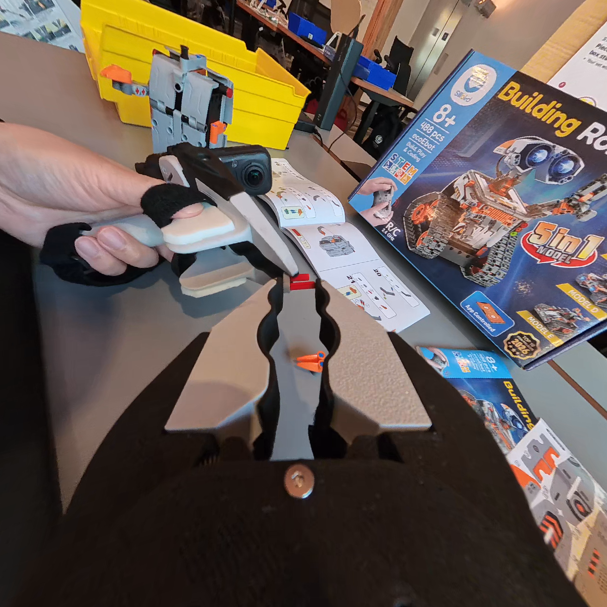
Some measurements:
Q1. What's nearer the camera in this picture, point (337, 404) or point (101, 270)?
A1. Point (337, 404)

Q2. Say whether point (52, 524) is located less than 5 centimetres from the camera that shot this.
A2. No

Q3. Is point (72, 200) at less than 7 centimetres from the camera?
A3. No

